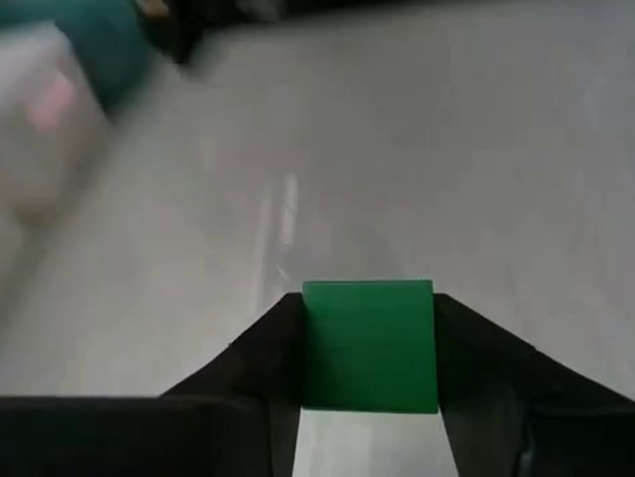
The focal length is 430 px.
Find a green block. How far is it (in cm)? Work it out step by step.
Pixel: (369, 349)
Edge pixels: (370, 281), (370, 411)
Size in pixels = 411 - 281 = 130 px
Actual size ~ 2.7 cm
Depth = focal length * actual size / size in pixels = 430 * 2.7 / 130 = 8.9 cm
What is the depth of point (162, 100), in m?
0.392
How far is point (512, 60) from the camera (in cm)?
33.2
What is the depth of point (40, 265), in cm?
28.4
